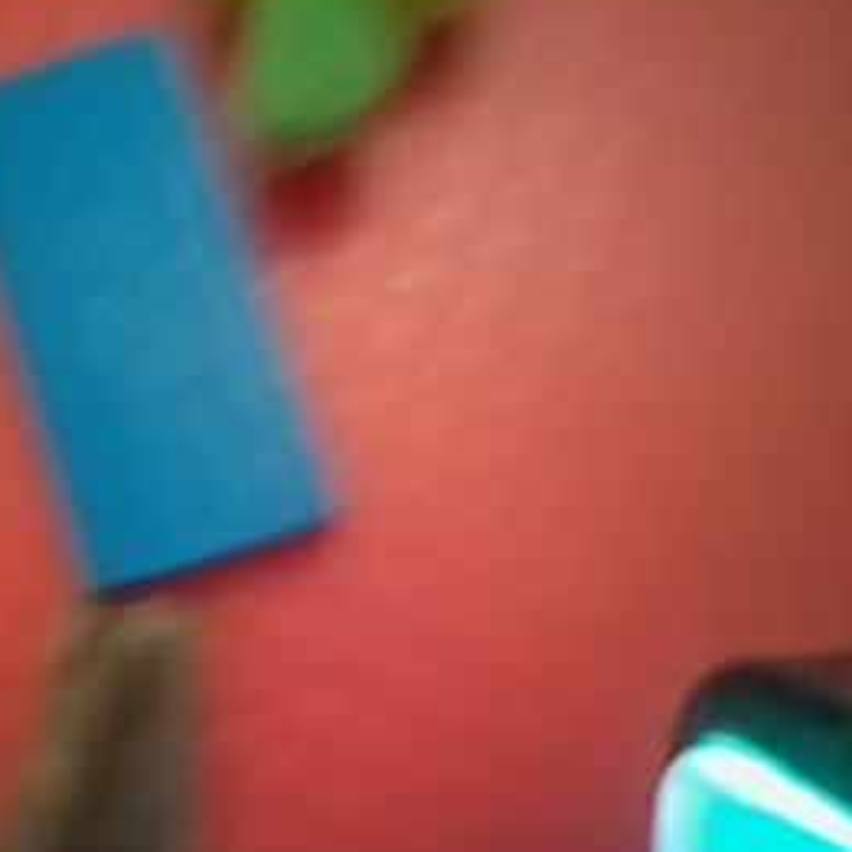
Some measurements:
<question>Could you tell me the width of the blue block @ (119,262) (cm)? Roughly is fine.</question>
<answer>3 cm</answer>
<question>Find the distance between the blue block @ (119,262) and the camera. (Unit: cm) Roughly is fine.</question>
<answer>12 cm</answer>
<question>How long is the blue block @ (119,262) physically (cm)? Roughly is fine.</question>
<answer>6 cm</answer>
